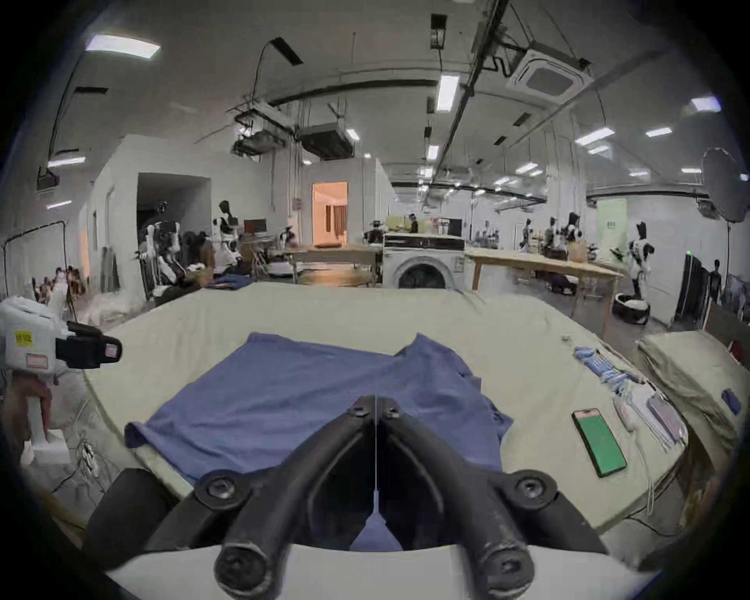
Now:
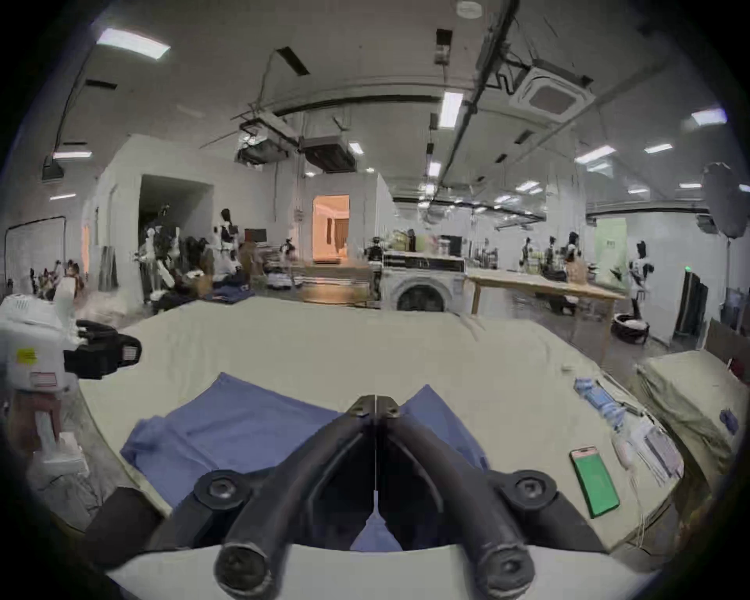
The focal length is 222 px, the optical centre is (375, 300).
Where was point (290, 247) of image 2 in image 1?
[289, 235]
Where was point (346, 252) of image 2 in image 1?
[346, 238]
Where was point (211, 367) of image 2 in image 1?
[217, 350]
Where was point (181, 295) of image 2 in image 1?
[184, 288]
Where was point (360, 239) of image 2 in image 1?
[360, 223]
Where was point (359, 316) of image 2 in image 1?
[361, 295]
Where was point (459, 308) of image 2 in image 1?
[461, 284]
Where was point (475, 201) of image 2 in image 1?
[474, 184]
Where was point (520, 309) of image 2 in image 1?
[522, 287]
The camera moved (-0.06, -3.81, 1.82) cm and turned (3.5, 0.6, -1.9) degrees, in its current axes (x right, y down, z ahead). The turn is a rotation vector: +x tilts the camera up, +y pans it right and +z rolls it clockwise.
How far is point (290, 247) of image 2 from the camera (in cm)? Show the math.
In image 1: (289, 235)
Lens distortion: small
Corrected for the turn = (289, 235) rotated by (-3.5, -0.6, 1.9) degrees = (290, 246)
Parallax in y = 246 - 247 = -1 px, too small to triangulate
Depth by eye ~ 383.9 cm
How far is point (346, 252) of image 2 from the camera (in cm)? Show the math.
In image 1: (346, 238)
Lens distortion: small
Corrected for the turn = (346, 238) rotated by (-3.5, -0.6, 1.9) degrees = (346, 251)
Parallax in y = 251 - 252 = -1 px, too small to triangulate
Depth by eye ~ 654.2 cm
